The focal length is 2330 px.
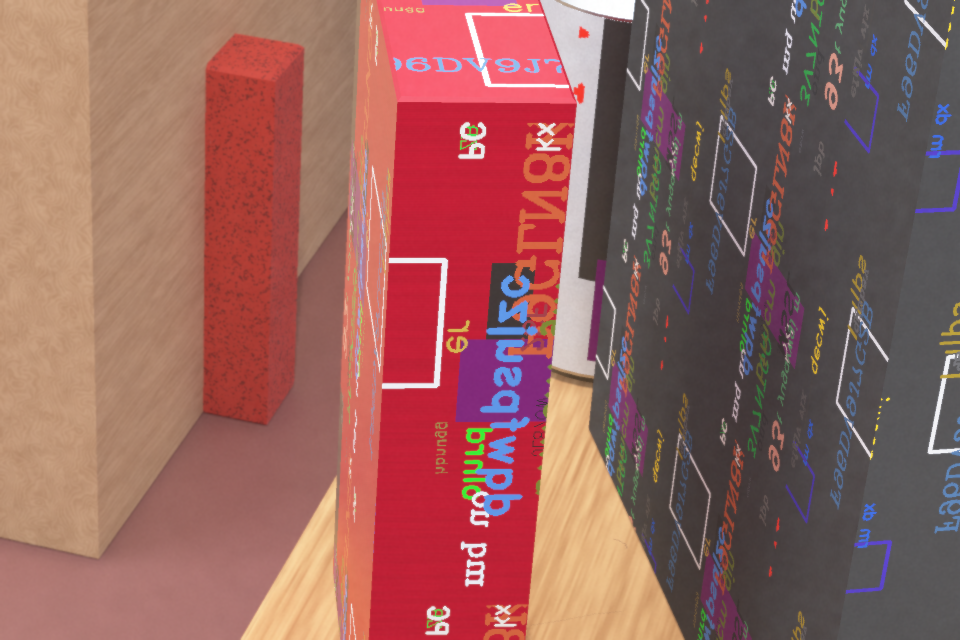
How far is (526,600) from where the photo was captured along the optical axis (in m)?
0.496

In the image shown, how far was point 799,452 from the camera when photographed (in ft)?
1.628

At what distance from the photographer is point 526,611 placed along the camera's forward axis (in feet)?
1.633

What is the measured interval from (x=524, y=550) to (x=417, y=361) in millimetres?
53

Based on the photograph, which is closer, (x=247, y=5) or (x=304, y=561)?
(x=304, y=561)

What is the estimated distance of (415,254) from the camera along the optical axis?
1.475ft

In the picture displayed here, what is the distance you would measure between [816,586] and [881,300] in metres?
0.074

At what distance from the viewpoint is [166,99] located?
1821 mm

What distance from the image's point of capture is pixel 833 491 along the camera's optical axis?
0.478 metres

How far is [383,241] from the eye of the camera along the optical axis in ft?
1.510

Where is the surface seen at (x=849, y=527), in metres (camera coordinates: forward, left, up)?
(0.470, -0.075, -0.042)

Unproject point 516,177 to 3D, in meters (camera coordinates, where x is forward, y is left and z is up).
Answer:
(0.444, -0.007, 0.027)

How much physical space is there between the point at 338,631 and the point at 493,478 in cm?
11.6

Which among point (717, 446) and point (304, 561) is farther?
point (304, 561)

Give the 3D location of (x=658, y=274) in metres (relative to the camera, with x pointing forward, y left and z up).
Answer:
(0.591, -0.045, 0.012)

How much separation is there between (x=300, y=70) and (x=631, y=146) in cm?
136.4

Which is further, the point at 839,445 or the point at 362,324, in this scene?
the point at 362,324

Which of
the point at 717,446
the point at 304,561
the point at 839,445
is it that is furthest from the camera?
the point at 304,561

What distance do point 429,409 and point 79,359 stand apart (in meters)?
1.343

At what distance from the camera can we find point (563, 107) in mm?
437

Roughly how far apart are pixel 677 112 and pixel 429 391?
13.4cm

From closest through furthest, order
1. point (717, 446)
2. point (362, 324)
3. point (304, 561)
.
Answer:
point (362, 324)
point (717, 446)
point (304, 561)

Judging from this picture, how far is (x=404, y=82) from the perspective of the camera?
438mm
